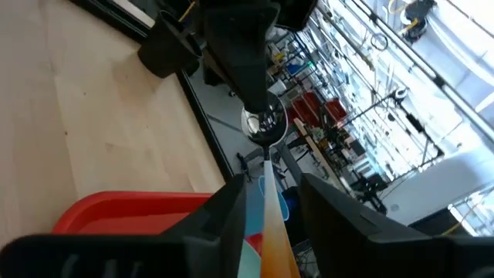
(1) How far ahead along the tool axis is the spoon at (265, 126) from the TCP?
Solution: Approx. 6.8 cm
